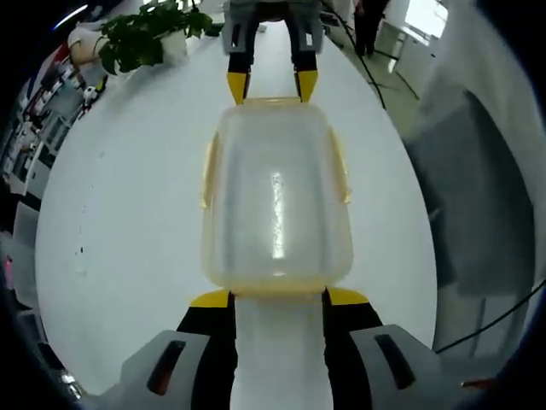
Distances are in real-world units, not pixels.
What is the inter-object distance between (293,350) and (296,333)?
23 millimetres

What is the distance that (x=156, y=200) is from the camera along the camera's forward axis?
0.209 metres

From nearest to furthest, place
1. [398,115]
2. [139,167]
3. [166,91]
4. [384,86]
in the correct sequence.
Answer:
[139,167] < [166,91] < [398,115] < [384,86]

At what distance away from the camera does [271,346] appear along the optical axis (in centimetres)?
15.2

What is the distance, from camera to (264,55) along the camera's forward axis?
34.2 cm

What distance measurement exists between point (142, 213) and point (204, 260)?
0.401 ft

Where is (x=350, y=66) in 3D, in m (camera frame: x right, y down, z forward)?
(0.187, -0.360, 0.337)

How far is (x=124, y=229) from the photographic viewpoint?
19.3 cm

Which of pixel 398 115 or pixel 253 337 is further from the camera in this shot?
pixel 398 115

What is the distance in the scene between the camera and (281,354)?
0.148m

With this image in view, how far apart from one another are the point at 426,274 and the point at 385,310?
83 millimetres

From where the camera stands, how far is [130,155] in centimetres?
23.7

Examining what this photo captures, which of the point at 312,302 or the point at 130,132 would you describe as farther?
the point at 130,132

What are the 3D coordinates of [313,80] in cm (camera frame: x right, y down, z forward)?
(3.8, -13.3, 15.7)

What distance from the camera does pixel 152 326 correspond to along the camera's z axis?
0.495 feet

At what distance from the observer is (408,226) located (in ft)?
0.650

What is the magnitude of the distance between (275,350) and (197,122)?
0.338m
